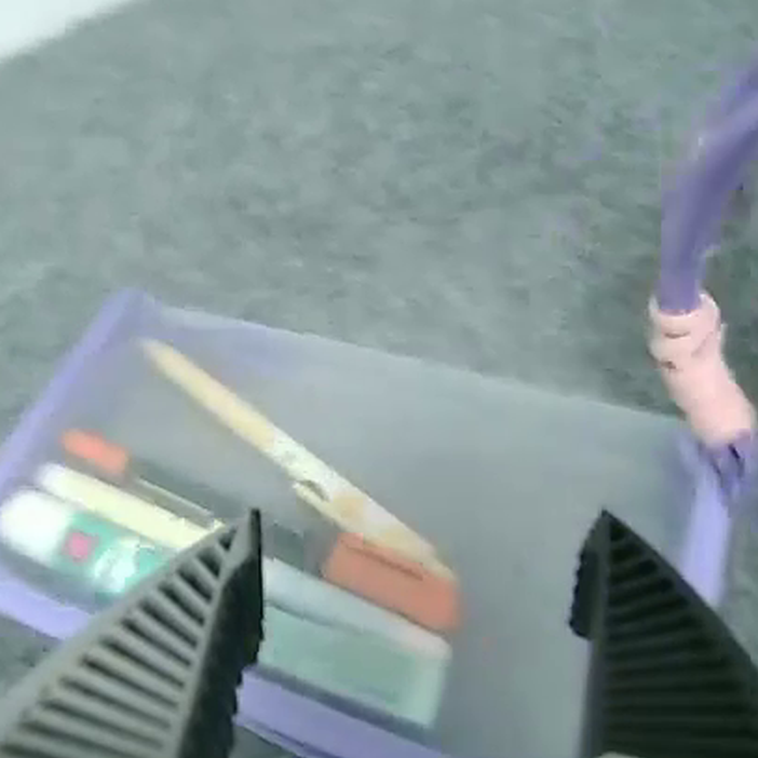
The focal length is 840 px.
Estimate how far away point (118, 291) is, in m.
0.343
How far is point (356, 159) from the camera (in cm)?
38.0
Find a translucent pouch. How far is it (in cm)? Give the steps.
Pixel: (431, 500)
Edge pixels: (257, 730), (434, 365)
Apparent span = sqrt((434 - 257)^2 + (730 - 365)^2) = 406 px
Actual span: about 13.9 cm
Distance from the camera = focal length * actual span / apparent span = 840 * 13.9 / 406 = 28.8 cm
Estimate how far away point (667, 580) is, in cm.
10.9
